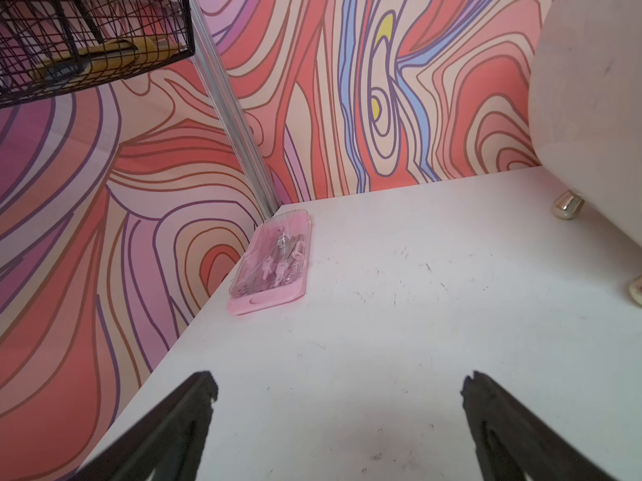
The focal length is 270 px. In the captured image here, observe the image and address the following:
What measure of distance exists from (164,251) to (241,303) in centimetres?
15.0

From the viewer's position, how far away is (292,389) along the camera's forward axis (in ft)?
0.820

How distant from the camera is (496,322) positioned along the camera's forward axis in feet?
0.751

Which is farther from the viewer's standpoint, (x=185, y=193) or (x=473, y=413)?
(x=185, y=193)

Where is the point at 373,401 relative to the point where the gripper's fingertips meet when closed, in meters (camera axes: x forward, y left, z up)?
(0.120, -0.037, -0.072)

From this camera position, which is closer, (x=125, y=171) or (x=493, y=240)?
(x=493, y=240)

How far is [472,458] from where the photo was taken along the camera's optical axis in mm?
168

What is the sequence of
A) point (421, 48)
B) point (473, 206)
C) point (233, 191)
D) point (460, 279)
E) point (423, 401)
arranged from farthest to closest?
1. point (233, 191)
2. point (421, 48)
3. point (473, 206)
4. point (460, 279)
5. point (423, 401)

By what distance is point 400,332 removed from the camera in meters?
0.256

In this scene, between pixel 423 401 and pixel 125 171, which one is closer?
pixel 423 401

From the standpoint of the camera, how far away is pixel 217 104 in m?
0.502

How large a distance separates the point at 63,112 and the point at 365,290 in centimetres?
38.8

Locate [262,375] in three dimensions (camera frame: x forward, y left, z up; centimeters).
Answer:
(27.2, 5.7, -12.5)

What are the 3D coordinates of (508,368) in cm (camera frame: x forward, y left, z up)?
(19.8, -14.3, -9.2)

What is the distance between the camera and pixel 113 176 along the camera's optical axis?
1.166ft

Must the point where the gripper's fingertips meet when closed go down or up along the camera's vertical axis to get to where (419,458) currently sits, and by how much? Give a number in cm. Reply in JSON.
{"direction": "down", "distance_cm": 8.7}

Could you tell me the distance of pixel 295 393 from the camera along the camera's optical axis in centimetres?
24.5

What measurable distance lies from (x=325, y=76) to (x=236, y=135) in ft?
0.651

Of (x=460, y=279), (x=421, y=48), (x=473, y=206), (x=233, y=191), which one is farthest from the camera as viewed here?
(x=233, y=191)

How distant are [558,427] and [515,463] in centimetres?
14.0

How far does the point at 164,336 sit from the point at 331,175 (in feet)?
1.251

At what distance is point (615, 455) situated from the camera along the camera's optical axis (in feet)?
0.478

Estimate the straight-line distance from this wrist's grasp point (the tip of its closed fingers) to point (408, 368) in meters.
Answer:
0.156

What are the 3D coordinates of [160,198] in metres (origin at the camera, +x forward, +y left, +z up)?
(0.408, 0.232, 0.058)

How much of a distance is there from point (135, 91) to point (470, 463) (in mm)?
525

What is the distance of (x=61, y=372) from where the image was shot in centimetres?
30.0

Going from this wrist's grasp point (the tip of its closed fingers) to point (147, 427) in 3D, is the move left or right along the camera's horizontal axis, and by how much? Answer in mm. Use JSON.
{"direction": "left", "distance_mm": 51}
